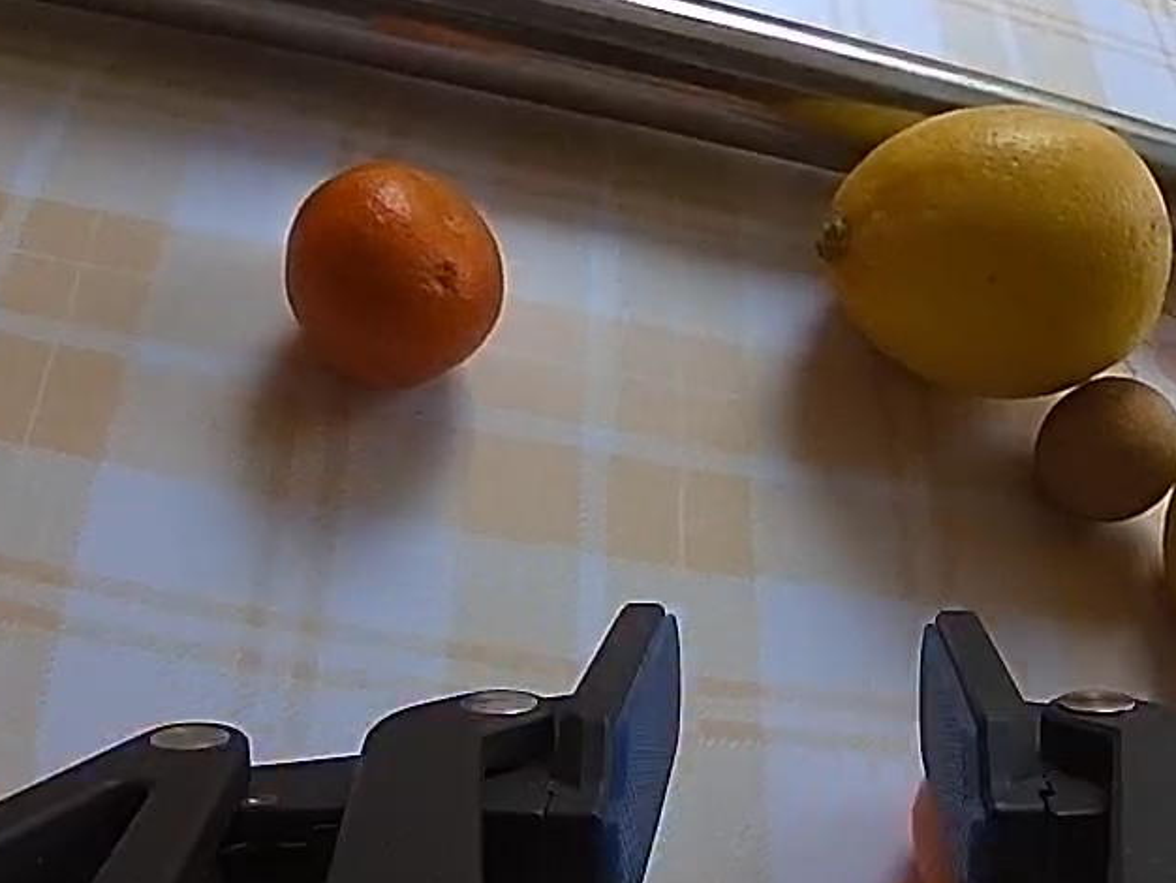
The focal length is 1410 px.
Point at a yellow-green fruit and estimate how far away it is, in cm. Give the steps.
Position in the image: (1000, 247)
Edges: (820, 251), (1169, 251)
Size in pixels = 1169 - 820 = 349 px
Actual size ≈ 6.3 cm
Depth = focal length · actual size / size in pixels = 1410 · 6.3 / 349 = 25.5 cm
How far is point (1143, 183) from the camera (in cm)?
24.9
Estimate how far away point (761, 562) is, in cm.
23.0
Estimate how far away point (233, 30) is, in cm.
24.8
